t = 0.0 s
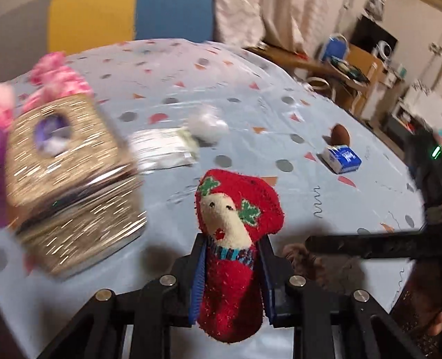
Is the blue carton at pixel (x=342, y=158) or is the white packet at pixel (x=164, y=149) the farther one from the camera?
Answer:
The blue carton
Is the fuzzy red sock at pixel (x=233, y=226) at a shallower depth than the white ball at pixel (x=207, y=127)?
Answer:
Yes
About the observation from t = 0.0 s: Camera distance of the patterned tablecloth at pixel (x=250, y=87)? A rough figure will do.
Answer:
20 inches
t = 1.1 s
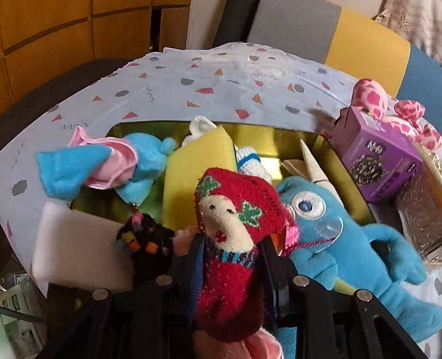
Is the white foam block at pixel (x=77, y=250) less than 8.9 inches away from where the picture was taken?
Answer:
Yes
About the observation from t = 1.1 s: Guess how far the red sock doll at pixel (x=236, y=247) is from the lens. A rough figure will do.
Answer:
4 inches
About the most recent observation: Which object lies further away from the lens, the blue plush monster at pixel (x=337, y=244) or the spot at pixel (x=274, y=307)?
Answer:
The blue plush monster at pixel (x=337, y=244)
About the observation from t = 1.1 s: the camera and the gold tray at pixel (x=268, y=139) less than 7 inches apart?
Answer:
No
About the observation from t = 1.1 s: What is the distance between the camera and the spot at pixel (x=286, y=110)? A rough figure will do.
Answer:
15 inches
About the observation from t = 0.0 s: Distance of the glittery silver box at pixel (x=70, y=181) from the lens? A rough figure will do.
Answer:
5 inches
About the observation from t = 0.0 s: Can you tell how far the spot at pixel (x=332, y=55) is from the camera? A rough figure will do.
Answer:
59 inches
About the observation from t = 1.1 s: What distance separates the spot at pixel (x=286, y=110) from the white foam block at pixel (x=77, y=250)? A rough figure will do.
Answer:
16 inches
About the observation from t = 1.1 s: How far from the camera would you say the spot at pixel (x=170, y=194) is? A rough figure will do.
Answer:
7 inches
